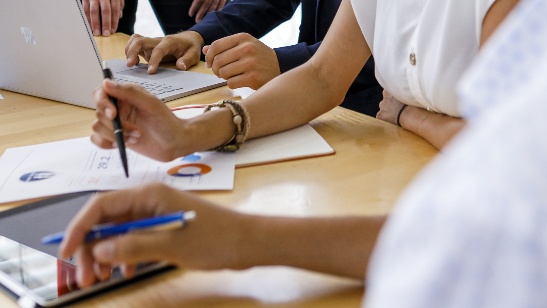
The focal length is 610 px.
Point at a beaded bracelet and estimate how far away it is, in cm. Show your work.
Pixel: (237, 121)
Endpoints: (231, 101), (237, 150)
Apparent span = √((237 − 231)² + (150 − 101)²) = 49 px
True span ≈ 6.3 cm
Distance = focal length × true span / apparent span = 610 × 6.3 / 49 = 78.4 cm
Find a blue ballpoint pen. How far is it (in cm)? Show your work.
Pixel: (129, 227)
Endpoints: (40, 241), (195, 217)
Apparent span = √((195 − 40)² + (241 − 217)²) = 157 px
True span ≈ 12.4 cm
Distance = focal length × true span / apparent span = 610 × 12.4 / 157 = 48.2 cm
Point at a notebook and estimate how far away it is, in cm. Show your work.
Pixel: (275, 144)
Endpoints: (173, 112), (333, 153)
Apparent span = √((333 − 173)² + (153 − 112)²) = 165 px
True span ≈ 20.8 cm
Distance = focal length × true span / apparent span = 610 × 20.8 / 165 = 76.9 cm
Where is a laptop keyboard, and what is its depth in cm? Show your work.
Pixel: (152, 86)
Endpoints: (114, 79), (182, 88)
Apparent span = √((182 − 114)² + (88 − 79)²) = 69 px
True span ≈ 11.4 cm
Distance = focal length × true span / apparent span = 610 × 11.4 / 69 = 100.8 cm
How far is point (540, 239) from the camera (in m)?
0.353
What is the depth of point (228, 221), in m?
0.515
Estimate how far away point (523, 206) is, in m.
0.353
